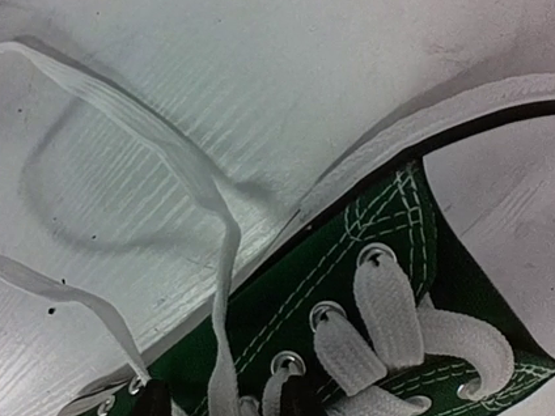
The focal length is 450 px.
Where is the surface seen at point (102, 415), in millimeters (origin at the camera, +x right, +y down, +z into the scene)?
(-55, 70, 130)

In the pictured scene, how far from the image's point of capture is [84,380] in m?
0.182

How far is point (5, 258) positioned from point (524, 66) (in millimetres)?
220

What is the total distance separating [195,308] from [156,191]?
45 millimetres

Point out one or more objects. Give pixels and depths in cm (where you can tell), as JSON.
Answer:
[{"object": "loose strand", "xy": [145, 134]}, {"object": "eyelets", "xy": [322, 317], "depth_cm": 10.4}]

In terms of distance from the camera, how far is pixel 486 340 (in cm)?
9.4

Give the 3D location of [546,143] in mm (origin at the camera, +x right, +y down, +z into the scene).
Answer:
(60, -13, 88)

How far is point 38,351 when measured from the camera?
0.610 feet

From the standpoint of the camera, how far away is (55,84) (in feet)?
0.517

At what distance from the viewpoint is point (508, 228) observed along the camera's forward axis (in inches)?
3.60

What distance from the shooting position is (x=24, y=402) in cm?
19.7

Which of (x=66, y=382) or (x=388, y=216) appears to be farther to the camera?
(x=66, y=382)

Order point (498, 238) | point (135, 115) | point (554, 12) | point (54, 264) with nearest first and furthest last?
point (498, 238) → point (554, 12) → point (135, 115) → point (54, 264)

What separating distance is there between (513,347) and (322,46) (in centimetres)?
10.2

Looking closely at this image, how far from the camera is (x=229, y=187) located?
0.149m

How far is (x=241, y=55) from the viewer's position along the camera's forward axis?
0.140 meters

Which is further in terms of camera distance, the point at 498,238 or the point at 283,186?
the point at 283,186

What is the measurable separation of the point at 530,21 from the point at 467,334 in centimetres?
9.6
